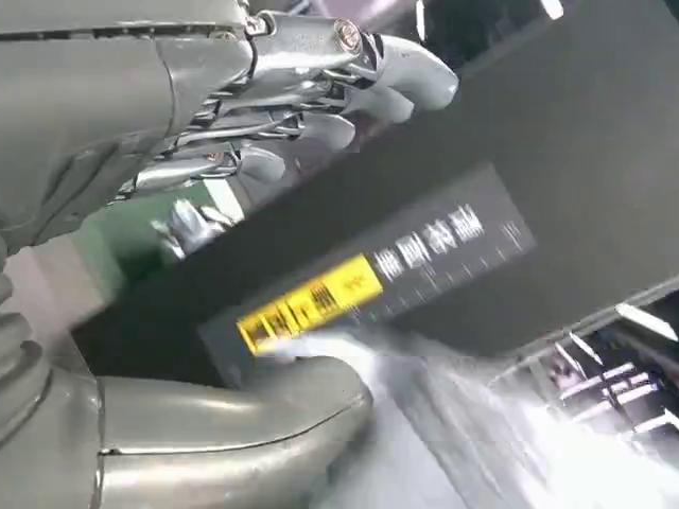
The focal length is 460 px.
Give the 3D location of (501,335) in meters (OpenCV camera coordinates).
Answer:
(0.093, 0.047, 0.271)

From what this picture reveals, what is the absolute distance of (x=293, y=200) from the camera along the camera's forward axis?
29.2 cm

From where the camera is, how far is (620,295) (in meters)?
0.256

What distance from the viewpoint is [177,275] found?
316 millimetres

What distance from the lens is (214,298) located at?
310 millimetres

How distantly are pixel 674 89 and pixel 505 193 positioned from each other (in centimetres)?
9.5

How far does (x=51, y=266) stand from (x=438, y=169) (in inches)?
12.10

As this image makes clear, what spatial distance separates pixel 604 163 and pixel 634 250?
0.049 m

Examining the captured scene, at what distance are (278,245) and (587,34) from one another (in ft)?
0.683

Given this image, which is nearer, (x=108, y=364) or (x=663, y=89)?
(x=663, y=89)

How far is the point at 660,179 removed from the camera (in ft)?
0.810

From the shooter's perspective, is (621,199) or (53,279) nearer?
(621,199)

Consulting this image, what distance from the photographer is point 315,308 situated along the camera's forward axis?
29.4cm

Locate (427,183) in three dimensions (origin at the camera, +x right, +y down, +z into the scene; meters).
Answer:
(0.051, -0.041, 0.272)

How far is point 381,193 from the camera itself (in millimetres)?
279

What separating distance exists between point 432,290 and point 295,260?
8.7 cm

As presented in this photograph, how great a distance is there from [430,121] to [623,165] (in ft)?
0.341

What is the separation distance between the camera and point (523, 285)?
266mm

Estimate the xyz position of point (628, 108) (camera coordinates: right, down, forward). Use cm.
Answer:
(15.1, -7.6, 24.7)

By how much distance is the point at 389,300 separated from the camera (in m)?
0.283
